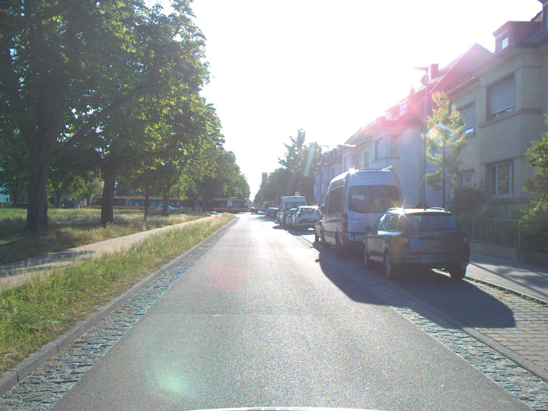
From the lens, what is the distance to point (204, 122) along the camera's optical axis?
96.3ft

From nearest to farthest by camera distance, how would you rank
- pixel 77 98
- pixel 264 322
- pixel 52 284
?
pixel 264 322, pixel 52 284, pixel 77 98

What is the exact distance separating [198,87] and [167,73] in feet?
8.42

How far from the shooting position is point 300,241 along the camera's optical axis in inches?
1012

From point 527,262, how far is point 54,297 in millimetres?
11696

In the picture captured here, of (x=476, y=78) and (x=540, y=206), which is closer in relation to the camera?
(x=540, y=206)

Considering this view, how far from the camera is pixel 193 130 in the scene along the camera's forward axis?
28491mm

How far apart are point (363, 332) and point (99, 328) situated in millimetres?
3292

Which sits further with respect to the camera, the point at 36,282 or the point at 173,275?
the point at 173,275

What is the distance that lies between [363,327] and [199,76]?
53.7 feet

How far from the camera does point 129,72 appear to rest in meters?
18.4

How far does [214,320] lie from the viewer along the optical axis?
723 cm

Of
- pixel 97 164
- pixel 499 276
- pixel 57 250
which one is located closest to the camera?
pixel 499 276

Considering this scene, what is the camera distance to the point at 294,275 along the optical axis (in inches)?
477

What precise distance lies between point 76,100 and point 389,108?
3096 cm

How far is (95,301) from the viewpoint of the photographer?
8019 millimetres

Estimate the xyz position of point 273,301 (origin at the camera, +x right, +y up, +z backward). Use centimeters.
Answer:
(-1, -144, -869)

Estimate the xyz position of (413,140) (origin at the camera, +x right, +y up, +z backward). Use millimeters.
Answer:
(9457, 4185, -37774)

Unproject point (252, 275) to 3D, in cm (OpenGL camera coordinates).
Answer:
(-47, -146, -1211)

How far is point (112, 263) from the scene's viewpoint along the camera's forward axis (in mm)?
11611

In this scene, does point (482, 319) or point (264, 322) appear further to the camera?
point (482, 319)

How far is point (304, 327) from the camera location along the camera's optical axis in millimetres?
6939

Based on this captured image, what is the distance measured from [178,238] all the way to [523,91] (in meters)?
13.4
